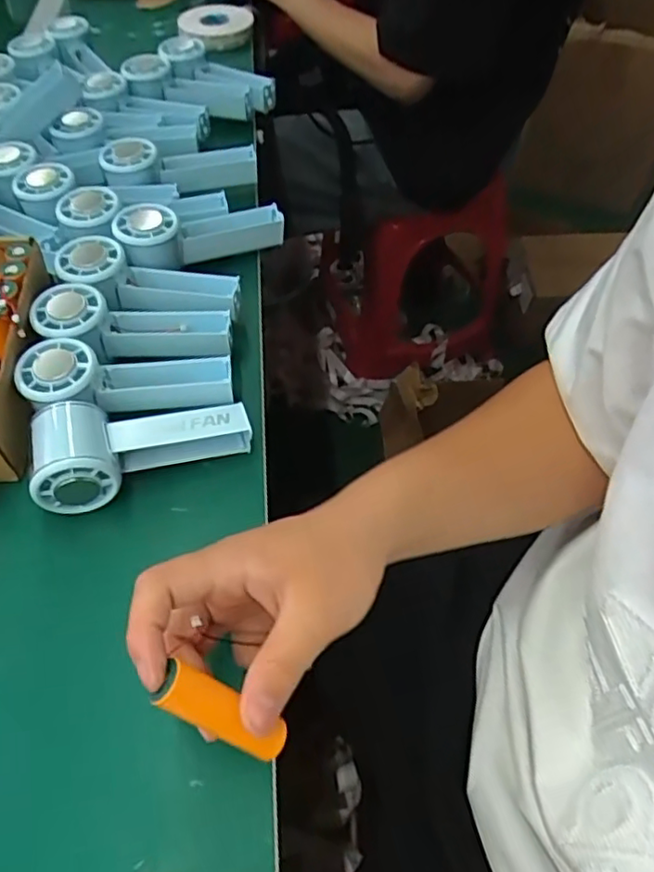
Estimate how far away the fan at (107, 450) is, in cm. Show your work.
Endpoints: (31, 448), (251, 450)
Physical size ≈ 15.0 cm
Size in pixels = √((251 - 31)² + (450 - 448)²) = 220 px
Focal length ≈ 620 px
Distance = focal length · physical size / size in pixels = 620 · 15.0 / 220 = 42.3 cm
